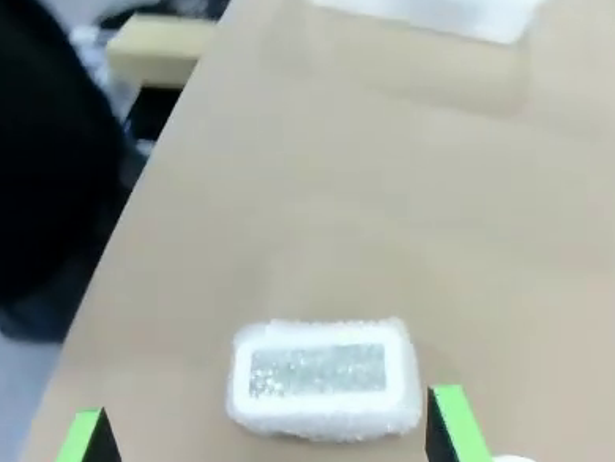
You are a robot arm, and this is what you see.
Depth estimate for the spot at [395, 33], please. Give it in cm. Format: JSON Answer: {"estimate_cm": 71.3}
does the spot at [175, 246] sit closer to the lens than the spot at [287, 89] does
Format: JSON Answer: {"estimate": true}
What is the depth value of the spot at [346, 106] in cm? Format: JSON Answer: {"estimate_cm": 65.3}
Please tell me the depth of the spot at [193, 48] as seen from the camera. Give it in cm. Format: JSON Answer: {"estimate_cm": 165.4}
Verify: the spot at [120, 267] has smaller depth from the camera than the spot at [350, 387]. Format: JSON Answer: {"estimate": false}
